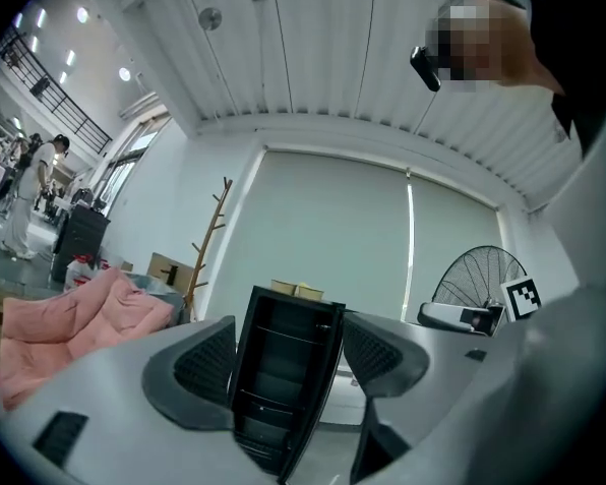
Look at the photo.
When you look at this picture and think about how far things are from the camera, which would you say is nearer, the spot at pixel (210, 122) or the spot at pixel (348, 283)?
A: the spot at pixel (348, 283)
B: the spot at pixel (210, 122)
A
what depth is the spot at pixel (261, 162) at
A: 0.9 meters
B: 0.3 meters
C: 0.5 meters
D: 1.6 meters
D
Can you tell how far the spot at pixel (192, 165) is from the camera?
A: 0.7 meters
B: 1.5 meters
B
